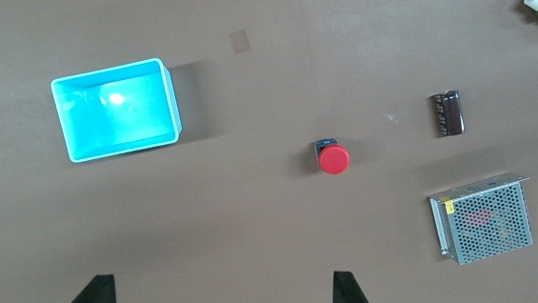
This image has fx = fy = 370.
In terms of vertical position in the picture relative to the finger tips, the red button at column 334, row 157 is further up.
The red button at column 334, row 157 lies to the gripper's right.
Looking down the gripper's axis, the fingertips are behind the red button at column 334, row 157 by 32 centimeters.
